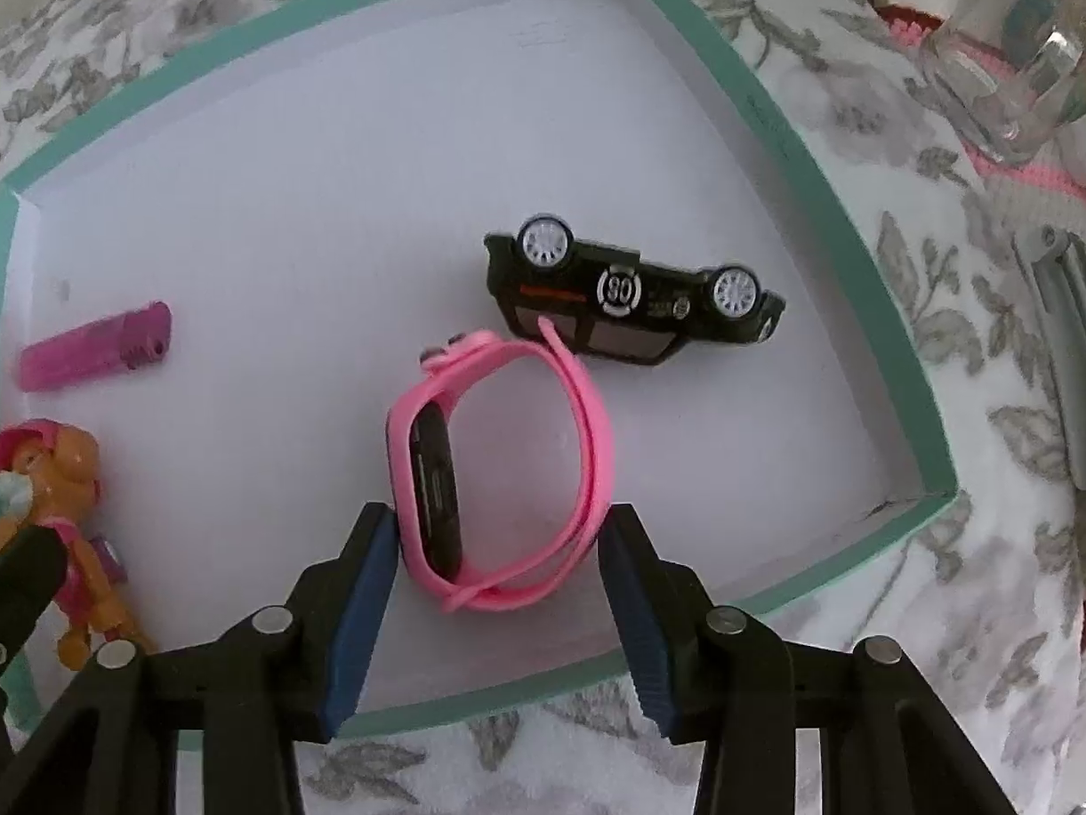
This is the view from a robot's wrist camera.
[request] What's the depth to the pink wristband watch seen at (416, 430)?
[reply] roughly 4.8 inches
[request] Give me the range from the camera to the black toy car seen at (614, 305).
[reply] roughly 4.7 inches
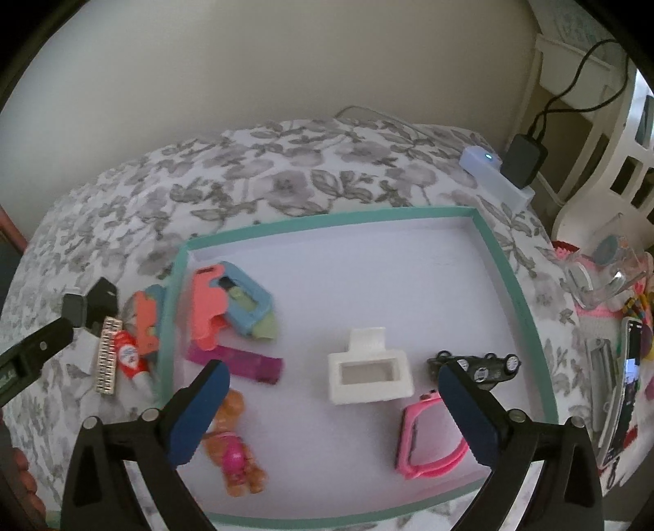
[request] What's the depth to the small pup figurine seen at (225, 449)?
[reply] roughly 4.7 inches
[request] Give me the range from the camera to the pink wristwatch seen at (439, 467).
[reply] roughly 4.8 inches
